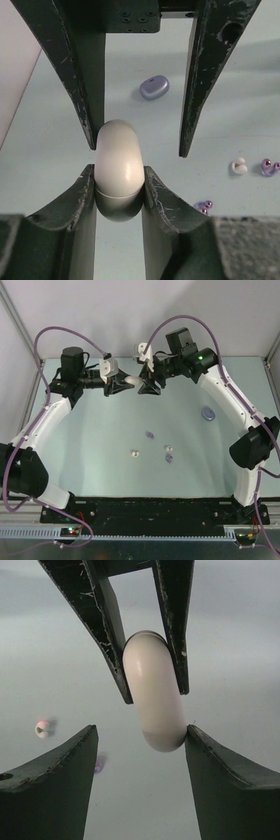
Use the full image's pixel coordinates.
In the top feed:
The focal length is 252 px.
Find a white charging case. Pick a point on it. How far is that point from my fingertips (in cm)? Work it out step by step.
Where the fingertips would meet: pixel (122, 172), depth ≈ 14.9 cm
White charging case: pixel (119, 169), depth ≈ 11.3 cm
Forward = object depth - fingertip depth = 11.3 - 14.9 = -3.6 cm
Right of the fingertips ≈ -0.1 cm
Down from the fingertips ≈ -0.6 cm
Distance = sqrt(forward^2 + right^2 + down^2) = sqrt((-3.6)^2 + (-0.1)^2 + (-0.6)^2) = 3.7 cm
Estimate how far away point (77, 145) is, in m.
0.536
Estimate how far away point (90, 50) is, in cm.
14.0
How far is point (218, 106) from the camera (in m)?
0.490
